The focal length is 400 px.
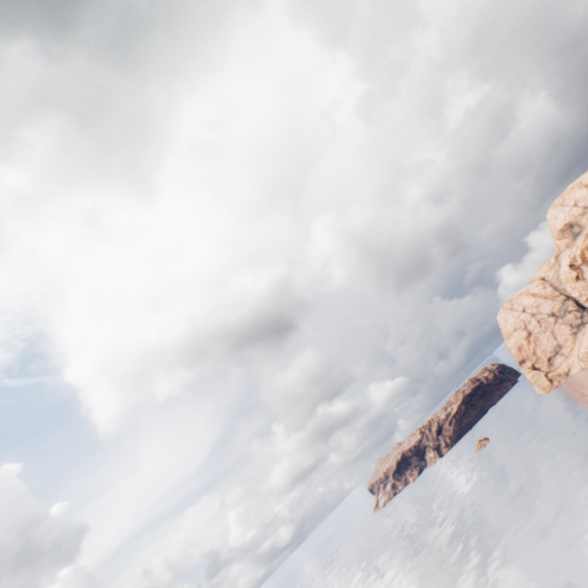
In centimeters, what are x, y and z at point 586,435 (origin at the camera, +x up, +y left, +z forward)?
(-2791, -5748, 7301)

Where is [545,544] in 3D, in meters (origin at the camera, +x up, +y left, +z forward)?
(-37.42, -37.68, 55.43)

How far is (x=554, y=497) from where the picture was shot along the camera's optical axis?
2531 inches

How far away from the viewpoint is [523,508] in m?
70.1

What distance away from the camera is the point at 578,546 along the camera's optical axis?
4884 cm

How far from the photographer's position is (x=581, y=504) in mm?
56018

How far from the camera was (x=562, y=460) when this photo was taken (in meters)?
72.8

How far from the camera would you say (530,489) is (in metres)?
73.8

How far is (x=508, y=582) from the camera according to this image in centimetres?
5544

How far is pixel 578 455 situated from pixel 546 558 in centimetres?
2502

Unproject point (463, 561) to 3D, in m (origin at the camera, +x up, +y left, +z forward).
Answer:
(-51.71, -33.04, 72.52)

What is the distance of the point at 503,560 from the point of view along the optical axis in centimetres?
6140

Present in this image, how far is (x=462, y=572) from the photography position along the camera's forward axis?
228 feet
